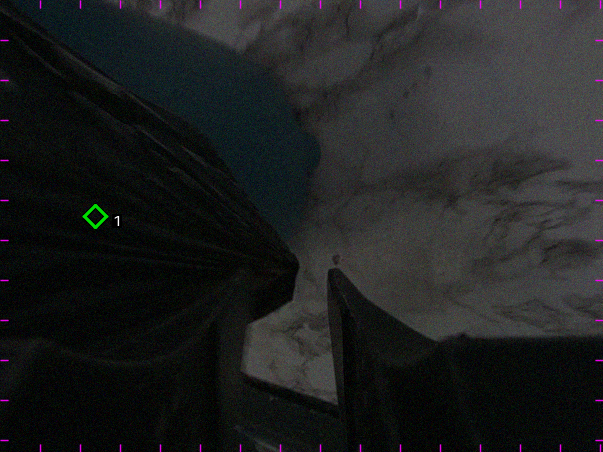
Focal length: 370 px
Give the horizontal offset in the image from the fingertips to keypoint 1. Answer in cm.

left 7.3 centimetres

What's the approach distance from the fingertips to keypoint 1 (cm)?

1.1 centimetres

